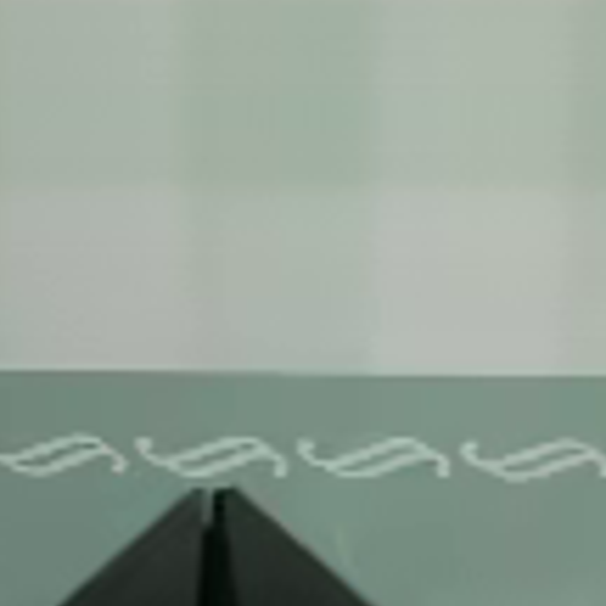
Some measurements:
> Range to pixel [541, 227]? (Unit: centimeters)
28.8 centimeters
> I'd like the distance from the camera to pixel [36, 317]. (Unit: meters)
0.286 meters
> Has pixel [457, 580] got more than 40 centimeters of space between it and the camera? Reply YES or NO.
NO
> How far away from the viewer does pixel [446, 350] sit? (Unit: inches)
11.5 inches
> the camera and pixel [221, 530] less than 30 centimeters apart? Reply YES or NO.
YES
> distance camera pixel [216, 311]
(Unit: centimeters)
28.7 centimeters
